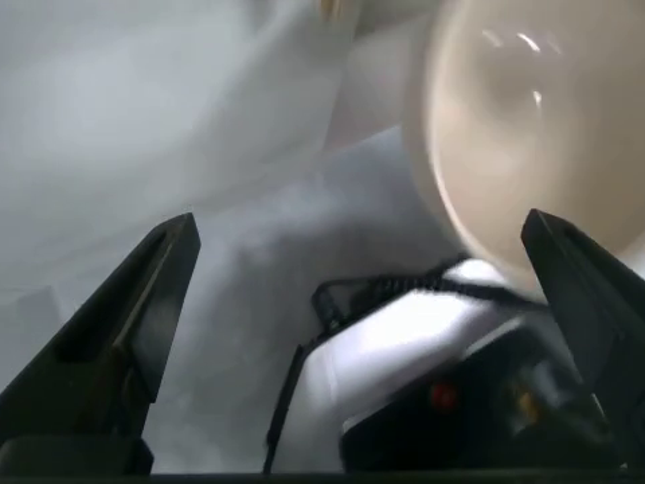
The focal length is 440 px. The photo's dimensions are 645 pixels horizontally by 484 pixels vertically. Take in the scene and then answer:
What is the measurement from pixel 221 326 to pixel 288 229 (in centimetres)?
18.8

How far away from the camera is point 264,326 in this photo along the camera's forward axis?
711mm

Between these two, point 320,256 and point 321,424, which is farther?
point 320,256

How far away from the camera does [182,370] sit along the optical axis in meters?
0.690

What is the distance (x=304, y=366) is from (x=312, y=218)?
0.913 ft

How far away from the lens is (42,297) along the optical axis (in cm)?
59.2

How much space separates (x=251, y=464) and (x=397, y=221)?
46.7 centimetres

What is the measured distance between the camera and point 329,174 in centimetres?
71.9

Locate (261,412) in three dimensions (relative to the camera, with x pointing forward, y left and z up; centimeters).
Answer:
(71.5, 10.0, -27.9)

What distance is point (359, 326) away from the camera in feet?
1.700

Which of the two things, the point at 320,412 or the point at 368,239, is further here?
the point at 368,239

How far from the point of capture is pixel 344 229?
0.728 metres

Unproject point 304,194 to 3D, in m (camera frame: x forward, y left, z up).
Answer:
(0.711, 0.029, 0.077)

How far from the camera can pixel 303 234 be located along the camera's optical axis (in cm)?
71.5

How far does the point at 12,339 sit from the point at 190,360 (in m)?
0.248

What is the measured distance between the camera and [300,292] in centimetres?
72.1

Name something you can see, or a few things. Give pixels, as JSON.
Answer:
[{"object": "bowl", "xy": [562, 121]}]
